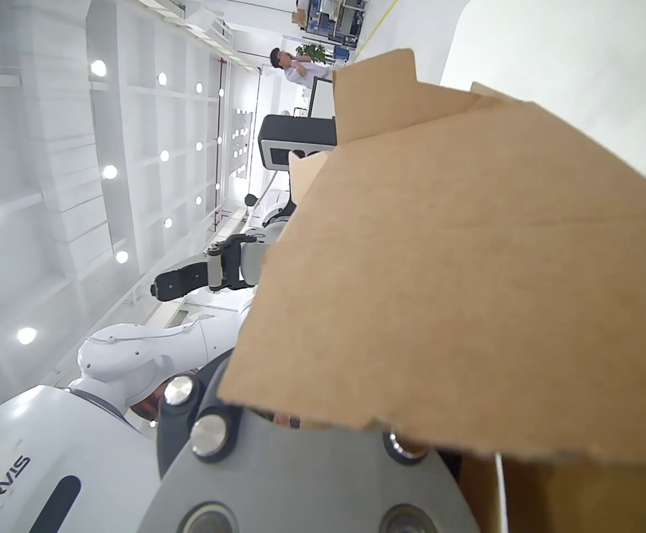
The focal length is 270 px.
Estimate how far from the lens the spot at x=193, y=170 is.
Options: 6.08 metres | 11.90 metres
6.08 metres
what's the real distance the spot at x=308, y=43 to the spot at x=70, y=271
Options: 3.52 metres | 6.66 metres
6.66 metres
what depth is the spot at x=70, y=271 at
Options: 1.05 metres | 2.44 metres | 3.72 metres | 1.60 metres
3.72 metres
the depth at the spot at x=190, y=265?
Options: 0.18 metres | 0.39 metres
0.18 metres
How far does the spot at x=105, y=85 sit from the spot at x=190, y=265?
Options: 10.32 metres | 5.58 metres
5.58 metres
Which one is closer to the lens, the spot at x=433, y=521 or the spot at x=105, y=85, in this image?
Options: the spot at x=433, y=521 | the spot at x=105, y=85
the spot at x=433, y=521
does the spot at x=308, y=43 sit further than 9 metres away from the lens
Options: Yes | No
No
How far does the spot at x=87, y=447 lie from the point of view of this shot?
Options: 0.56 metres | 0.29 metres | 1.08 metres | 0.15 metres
0.29 metres
